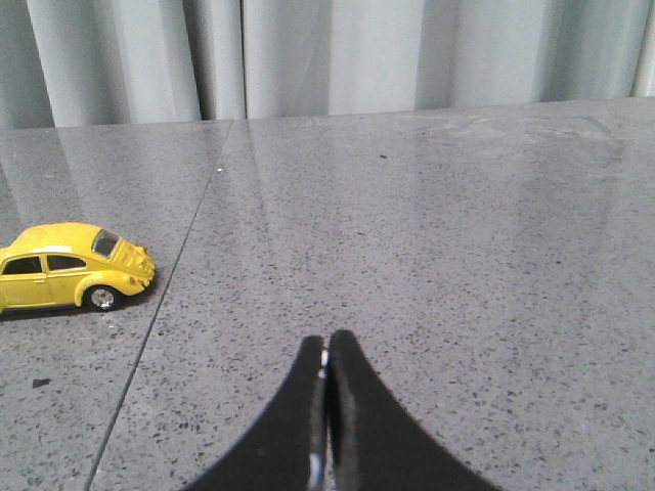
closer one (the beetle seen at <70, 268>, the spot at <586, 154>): the beetle seen at <70, 268>
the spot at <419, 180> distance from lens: 44 centimetres
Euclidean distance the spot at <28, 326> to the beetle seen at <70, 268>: 4 centimetres
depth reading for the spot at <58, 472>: 19 centimetres
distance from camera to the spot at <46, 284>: 27 centimetres
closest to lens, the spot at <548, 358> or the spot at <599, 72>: the spot at <548, 358>
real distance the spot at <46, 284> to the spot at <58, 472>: 11 centimetres
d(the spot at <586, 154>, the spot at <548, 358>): 32 centimetres
